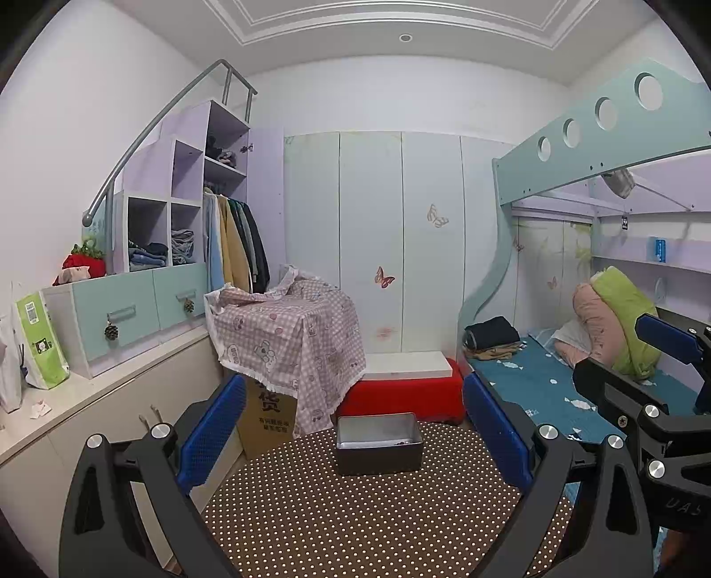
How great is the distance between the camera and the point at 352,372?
147.0 centimetres

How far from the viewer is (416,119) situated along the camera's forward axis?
153.2 cm

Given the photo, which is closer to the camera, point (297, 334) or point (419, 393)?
point (297, 334)

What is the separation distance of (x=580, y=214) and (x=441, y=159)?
3.744 feet

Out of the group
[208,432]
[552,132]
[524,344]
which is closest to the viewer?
[208,432]

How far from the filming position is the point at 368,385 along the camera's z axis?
147.1cm

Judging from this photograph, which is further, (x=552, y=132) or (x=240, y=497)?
(x=552, y=132)

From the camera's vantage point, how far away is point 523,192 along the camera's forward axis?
120.7 centimetres

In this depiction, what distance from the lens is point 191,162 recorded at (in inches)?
43.16

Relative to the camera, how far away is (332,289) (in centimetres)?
154.0

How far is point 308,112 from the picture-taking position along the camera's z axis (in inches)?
62.06

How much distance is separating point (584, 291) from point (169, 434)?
1779 mm

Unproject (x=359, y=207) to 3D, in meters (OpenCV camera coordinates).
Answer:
(0.020, -0.566, 1.661)

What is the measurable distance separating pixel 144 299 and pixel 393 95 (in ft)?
6.177

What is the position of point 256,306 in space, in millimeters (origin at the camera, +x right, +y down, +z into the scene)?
(-472, 37, 1243)

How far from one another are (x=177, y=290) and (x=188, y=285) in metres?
0.075

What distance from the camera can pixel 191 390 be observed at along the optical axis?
0.899 m

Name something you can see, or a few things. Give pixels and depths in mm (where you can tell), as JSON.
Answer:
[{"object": "pink checked cloth", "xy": [289, 329], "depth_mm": 1014}, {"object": "bunk bed", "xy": [556, 383], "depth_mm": 1067}, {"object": "grey metal box", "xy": [379, 443]}, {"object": "low cabinet", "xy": [89, 400]}, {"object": "round brown dotted table", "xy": [356, 511], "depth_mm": 319}, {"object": "red stool", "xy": [400, 396], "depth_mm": 1468}]
